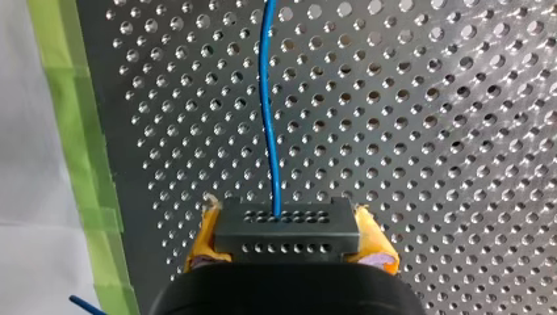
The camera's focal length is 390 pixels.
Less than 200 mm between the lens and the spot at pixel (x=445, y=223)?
No.
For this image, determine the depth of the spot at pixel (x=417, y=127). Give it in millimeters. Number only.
292
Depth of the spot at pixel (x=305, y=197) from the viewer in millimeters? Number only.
331
